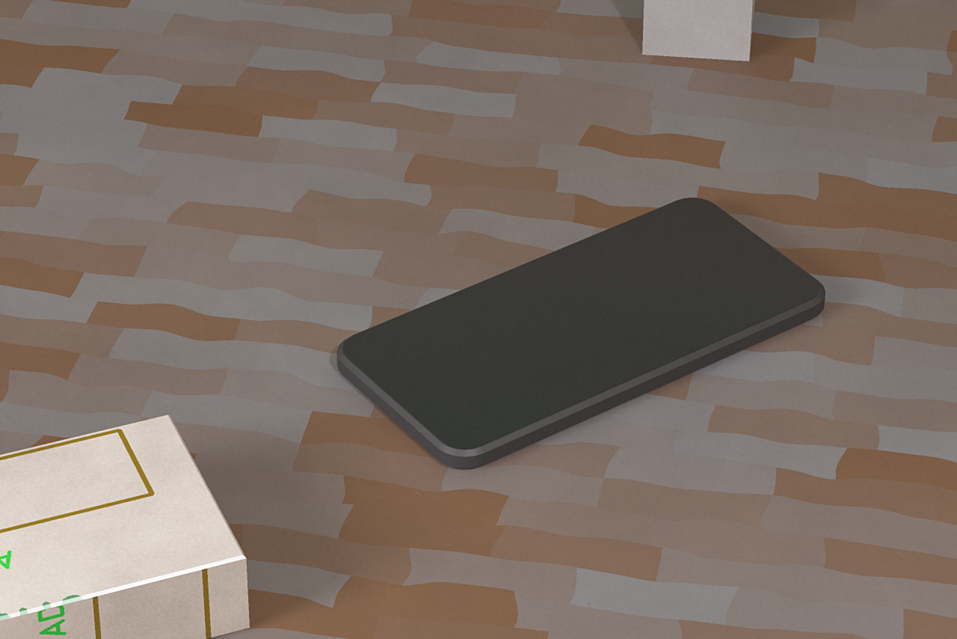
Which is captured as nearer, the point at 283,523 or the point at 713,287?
the point at 283,523

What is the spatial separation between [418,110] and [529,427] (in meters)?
0.20

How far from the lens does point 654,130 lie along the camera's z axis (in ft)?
4.21

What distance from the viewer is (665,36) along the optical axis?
1321 millimetres

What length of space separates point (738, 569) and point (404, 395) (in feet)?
0.43

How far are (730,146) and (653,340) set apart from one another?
0.13 m

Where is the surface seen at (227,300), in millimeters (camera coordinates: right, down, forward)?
(-86, -7, 1199)

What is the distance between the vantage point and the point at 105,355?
1.17m

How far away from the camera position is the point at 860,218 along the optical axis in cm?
124.0

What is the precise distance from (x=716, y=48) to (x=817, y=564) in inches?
11.58

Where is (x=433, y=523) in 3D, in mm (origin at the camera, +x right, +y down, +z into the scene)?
(-14, 64, 1103)

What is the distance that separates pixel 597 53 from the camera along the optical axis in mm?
1327

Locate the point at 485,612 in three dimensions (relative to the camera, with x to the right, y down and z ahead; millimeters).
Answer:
(2, 89, 1069)

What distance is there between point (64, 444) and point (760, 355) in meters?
0.24

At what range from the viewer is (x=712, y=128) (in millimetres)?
1286

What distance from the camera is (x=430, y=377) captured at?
1151 millimetres

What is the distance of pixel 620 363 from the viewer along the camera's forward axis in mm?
1157

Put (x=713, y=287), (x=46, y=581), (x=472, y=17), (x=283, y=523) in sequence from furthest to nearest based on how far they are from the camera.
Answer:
(x=472, y=17)
(x=713, y=287)
(x=283, y=523)
(x=46, y=581)

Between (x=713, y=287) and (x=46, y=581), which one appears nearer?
(x=46, y=581)

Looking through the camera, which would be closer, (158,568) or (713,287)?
(158,568)

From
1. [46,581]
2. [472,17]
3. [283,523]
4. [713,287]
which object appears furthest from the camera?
[472,17]

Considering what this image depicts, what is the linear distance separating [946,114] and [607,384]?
21.8 cm

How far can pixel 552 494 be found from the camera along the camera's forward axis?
111.5cm
